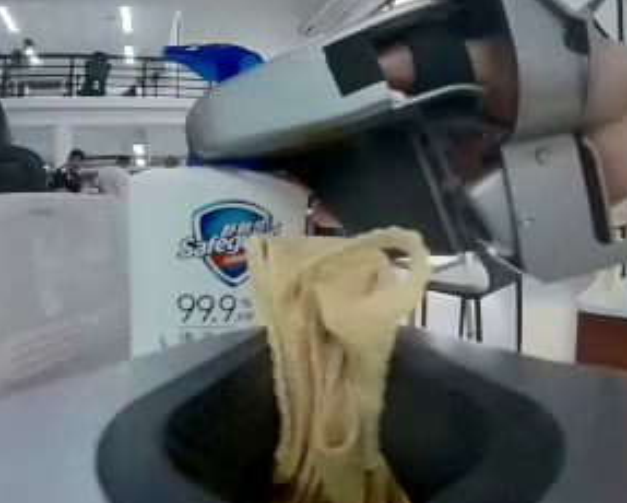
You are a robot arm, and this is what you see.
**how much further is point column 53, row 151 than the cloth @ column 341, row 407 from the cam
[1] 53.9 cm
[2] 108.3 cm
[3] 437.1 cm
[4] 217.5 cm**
3

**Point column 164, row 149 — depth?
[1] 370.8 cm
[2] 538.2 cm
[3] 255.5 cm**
2

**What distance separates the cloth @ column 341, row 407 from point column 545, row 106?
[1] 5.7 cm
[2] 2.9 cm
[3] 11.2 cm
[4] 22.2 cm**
3

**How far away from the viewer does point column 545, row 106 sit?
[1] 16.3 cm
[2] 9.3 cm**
2

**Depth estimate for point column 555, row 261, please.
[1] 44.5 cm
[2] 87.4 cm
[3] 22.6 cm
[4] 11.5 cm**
4

